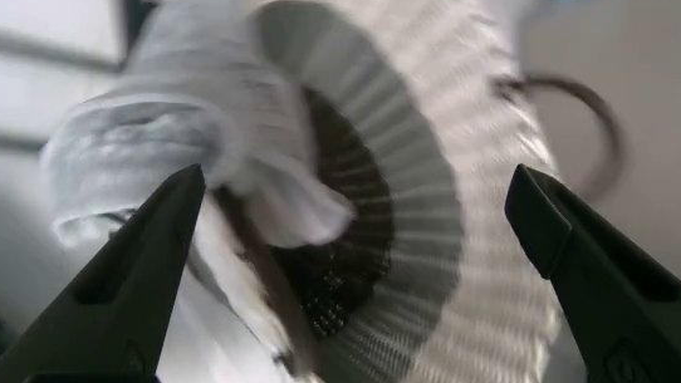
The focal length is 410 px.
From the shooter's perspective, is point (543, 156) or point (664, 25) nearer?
point (543, 156)

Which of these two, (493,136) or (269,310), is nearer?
(269,310)

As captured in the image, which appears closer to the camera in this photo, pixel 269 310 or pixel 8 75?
pixel 269 310

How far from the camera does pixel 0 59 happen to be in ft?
1.84

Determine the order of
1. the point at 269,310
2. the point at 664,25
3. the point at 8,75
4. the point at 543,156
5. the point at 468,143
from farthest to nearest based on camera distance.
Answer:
the point at 664,25, the point at 8,75, the point at 468,143, the point at 543,156, the point at 269,310

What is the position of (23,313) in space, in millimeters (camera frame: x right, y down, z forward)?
(-445, 171, 550)

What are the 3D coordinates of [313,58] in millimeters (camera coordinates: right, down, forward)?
(-37, -181, 550)

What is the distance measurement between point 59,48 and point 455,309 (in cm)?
67.4

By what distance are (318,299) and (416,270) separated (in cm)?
17.9

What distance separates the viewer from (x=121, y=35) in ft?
2.10

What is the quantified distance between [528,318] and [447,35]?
282mm

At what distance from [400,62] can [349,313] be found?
368mm

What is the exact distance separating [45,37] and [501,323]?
0.73 meters

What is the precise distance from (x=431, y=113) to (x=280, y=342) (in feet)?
1.08

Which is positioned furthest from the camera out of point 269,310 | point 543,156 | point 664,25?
point 664,25

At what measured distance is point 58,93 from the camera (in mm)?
589

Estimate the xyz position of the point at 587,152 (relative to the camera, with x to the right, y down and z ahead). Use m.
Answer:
(0.536, -0.085, 0.897)

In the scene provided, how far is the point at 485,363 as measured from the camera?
0.41 m

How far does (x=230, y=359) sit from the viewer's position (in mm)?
668

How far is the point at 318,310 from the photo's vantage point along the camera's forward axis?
64.6cm

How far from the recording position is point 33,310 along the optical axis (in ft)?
1.82

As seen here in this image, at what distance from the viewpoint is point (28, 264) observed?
556mm

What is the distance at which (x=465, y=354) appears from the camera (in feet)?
1.43
